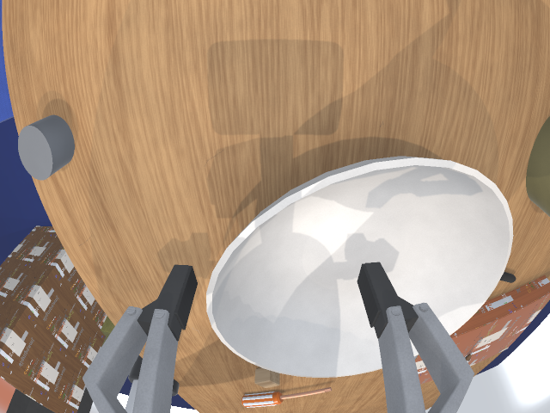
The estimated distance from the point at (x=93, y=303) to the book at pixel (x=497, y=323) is 174.4 cm.
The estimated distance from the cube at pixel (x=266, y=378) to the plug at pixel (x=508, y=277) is 31.2 cm.
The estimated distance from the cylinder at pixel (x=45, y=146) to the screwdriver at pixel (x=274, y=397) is 42.7 cm.
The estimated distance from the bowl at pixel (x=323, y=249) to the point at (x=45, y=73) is 23.0 cm.
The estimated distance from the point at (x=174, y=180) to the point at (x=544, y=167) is 27.5 cm.
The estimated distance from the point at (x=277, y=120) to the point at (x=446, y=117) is 10.4 cm.
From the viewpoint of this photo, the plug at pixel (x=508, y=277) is 19.9 cm away.
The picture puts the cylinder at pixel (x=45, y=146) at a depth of 11.0 cm.
